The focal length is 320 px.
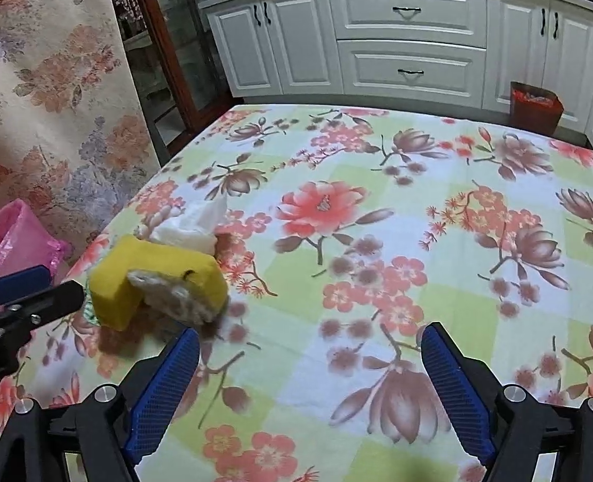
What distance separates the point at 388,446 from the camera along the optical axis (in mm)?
142

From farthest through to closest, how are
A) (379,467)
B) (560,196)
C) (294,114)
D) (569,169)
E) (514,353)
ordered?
(294,114) > (569,169) > (560,196) > (514,353) > (379,467)

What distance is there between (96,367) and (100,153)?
1.602 ft

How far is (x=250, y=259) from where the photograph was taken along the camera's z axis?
257 mm

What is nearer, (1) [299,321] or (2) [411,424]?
(2) [411,424]

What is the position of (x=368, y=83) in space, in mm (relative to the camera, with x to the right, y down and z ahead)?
(365, -819, 1485)

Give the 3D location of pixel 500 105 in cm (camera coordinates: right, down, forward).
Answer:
(98.3, -66.9, 121.1)

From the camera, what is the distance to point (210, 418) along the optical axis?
0.17 metres

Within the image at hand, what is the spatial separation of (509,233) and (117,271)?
0.30 meters

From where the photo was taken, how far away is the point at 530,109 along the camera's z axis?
3.226ft

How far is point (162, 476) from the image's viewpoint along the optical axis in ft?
0.49

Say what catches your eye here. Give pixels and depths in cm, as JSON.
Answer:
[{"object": "sponge", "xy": [116, 276], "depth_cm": 19.5}]

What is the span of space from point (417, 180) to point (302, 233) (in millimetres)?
119

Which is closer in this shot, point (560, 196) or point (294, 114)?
point (560, 196)

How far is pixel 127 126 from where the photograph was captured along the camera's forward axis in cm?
58.2

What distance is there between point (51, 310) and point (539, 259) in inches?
12.93

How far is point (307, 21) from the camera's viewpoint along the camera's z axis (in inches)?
52.84

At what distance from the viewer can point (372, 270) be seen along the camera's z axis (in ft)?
0.73
